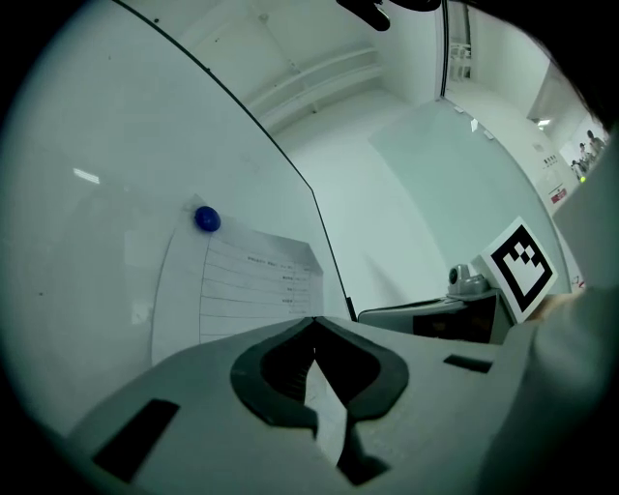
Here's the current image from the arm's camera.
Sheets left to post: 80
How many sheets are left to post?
80 sheets
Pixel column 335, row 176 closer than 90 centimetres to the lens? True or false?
False.
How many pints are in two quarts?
There are four pints in two quarts.
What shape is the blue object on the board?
The blue object is round.
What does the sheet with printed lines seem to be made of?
It seems to be made of paper.
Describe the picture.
A wide-angle view past a gripper shows a sheet with printed lines held to a glossy white board by a blue magnet, with a black-and-white square marker off to the right.
